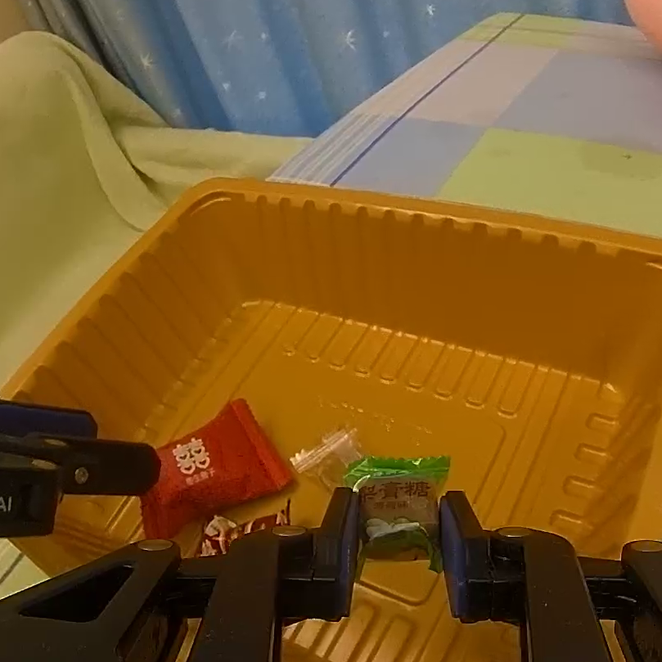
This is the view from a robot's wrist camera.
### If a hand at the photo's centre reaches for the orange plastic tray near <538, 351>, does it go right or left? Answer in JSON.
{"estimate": "right"}

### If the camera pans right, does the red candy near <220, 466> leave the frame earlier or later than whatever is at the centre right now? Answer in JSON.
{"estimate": "earlier"}

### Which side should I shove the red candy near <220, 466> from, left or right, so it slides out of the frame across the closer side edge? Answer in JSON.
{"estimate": "right"}

